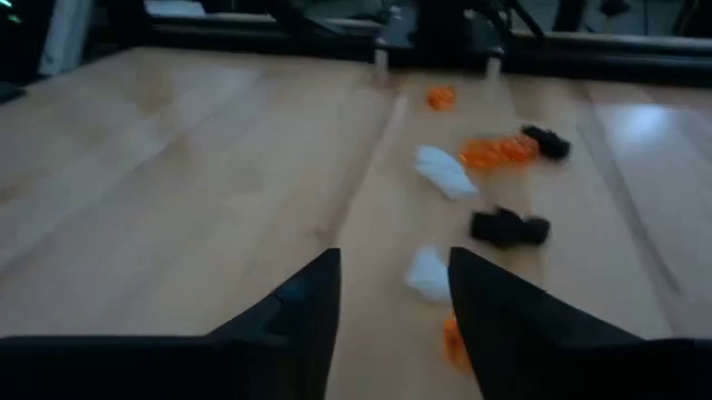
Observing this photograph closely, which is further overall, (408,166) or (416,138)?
(416,138)

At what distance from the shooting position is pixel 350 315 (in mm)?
142

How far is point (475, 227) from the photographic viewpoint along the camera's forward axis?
17.3 centimetres

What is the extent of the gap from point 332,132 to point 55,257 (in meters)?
0.172

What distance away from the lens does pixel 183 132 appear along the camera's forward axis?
0.259 m

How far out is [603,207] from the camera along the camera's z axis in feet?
0.638

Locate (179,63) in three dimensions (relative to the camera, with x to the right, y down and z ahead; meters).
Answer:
(-0.191, -0.146, 0.380)

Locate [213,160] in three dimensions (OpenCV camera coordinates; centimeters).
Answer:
(-9.4, -2.6, 23.1)

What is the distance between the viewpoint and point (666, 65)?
1.063 ft

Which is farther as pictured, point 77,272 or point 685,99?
point 685,99

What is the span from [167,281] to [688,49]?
470 millimetres

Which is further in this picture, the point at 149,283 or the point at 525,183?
the point at 525,183

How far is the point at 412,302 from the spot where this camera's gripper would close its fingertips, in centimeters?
4.4

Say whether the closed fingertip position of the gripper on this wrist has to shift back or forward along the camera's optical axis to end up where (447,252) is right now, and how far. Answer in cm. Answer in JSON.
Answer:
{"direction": "forward", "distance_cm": 5.8}

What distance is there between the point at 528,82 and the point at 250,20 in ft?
1.029

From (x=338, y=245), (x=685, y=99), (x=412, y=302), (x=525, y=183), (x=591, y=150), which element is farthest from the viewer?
(x=685, y=99)

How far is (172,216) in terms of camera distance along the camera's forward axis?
18.7 centimetres

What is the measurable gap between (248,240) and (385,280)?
6.9cm

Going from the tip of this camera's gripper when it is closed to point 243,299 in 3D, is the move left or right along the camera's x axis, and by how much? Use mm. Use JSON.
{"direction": "left", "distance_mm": 58}

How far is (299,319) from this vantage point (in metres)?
0.063

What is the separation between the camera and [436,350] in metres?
0.130

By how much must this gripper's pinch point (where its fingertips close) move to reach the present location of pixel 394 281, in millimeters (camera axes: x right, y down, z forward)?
(4, 16, 45)

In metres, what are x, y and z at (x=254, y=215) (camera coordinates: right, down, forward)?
(-0.055, 0.007, 0.189)

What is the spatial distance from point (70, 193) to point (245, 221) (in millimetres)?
108

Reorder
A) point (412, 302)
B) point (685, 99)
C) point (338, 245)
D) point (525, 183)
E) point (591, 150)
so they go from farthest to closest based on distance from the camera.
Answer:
point (685, 99) → point (591, 150) → point (525, 183) → point (338, 245) → point (412, 302)

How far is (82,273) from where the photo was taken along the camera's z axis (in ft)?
0.510
